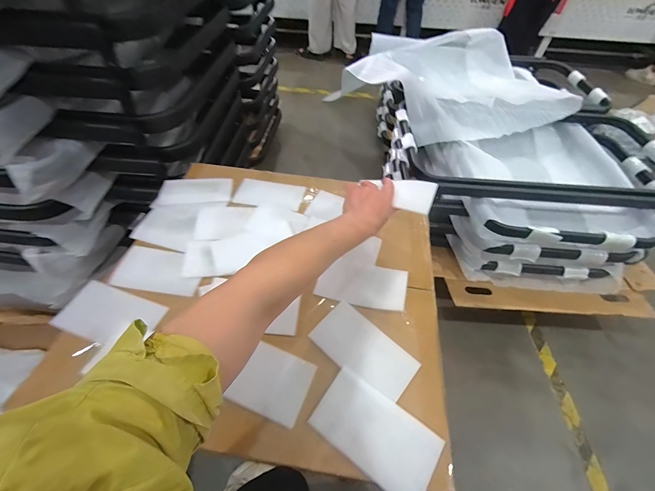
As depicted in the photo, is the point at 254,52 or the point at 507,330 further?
the point at 254,52

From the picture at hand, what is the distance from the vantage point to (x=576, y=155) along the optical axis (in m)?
1.196

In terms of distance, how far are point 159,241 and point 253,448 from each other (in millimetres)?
402

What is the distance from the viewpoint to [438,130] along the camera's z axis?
1.130m

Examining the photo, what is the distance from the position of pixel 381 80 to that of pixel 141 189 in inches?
49.16

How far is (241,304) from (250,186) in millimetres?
413

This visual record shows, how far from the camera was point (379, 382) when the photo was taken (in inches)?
14.58

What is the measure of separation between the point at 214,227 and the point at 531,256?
94.8 cm

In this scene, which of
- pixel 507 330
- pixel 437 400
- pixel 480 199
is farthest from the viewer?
pixel 507 330

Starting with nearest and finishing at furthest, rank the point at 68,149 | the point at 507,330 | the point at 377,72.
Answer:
the point at 68,149 → the point at 507,330 → the point at 377,72

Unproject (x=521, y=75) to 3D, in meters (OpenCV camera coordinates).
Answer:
(1.055, -0.929, 1.538)

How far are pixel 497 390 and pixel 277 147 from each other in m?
1.593

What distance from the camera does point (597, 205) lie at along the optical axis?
94.0 centimetres

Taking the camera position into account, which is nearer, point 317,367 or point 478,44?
point 317,367

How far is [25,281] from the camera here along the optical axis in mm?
785

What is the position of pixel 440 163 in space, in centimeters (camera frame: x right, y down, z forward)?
(49.0, -35.8, 122.7)

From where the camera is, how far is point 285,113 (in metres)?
1.781

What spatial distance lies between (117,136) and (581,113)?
5.934 ft

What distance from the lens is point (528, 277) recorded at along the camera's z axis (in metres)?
1.011

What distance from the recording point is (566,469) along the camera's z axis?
2.572ft

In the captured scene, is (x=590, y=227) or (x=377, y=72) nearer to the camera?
(x=590, y=227)

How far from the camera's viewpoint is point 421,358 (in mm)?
397

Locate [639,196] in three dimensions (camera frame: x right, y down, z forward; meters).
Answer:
(1.030, -0.161, 0.930)
